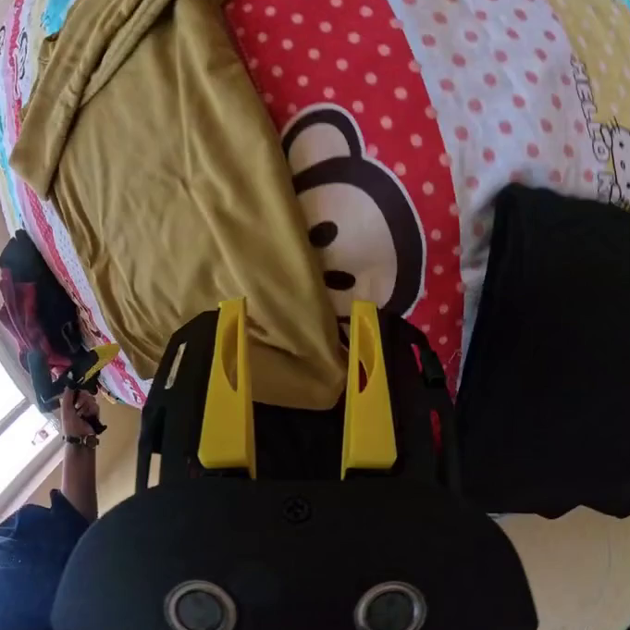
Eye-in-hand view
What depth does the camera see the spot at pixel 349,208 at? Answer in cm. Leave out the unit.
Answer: 17.2
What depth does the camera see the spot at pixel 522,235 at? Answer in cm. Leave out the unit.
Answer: 11.6
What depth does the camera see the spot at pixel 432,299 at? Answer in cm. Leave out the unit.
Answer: 19.0
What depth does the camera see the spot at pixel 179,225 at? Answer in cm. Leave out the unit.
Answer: 23.5
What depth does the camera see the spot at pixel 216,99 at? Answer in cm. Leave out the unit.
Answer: 14.8
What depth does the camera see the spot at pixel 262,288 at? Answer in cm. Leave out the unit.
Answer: 21.1
